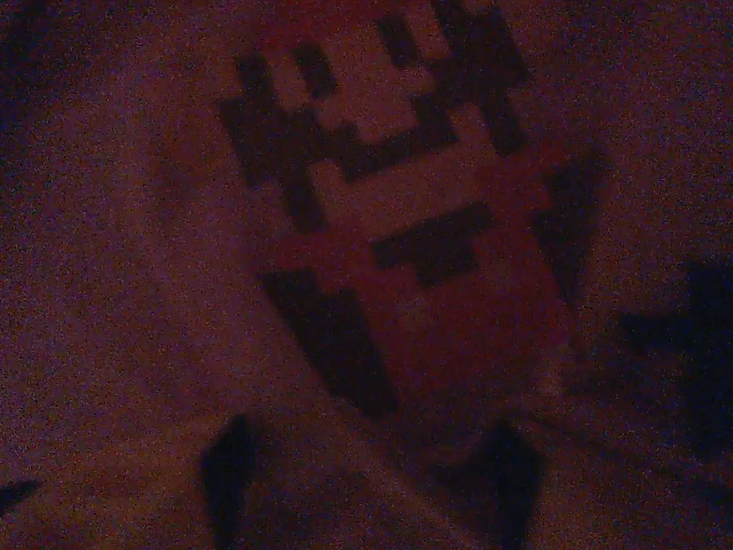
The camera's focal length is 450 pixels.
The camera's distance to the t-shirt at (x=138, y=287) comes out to 0.100 m.
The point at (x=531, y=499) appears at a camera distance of 0.069 m.
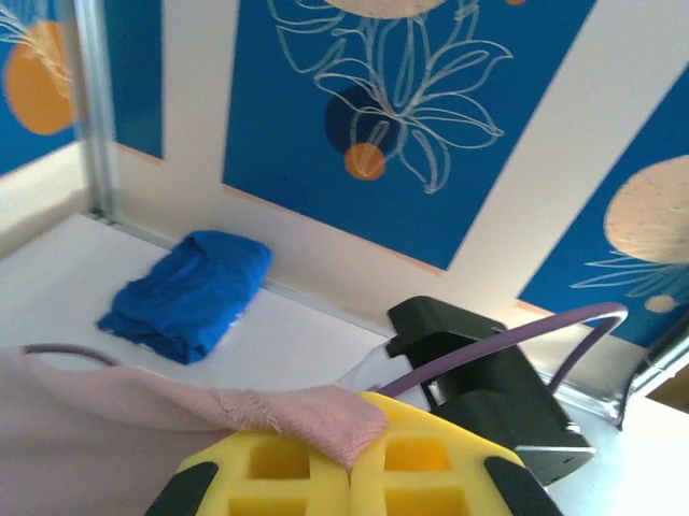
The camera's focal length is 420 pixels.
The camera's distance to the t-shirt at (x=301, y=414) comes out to 0.077 m.
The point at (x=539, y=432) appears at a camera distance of 0.207 m.
